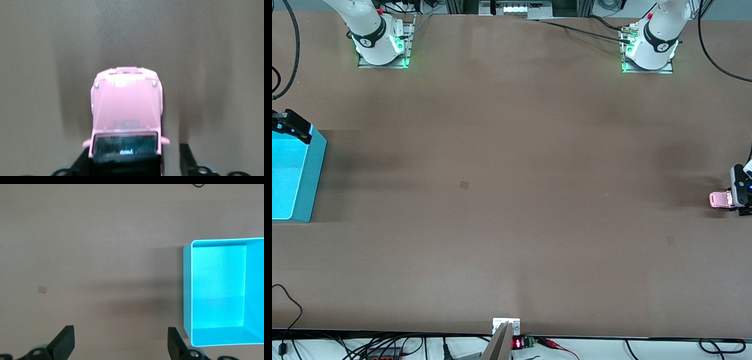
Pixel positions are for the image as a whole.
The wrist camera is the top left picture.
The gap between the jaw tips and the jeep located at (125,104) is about 7 centimeters.
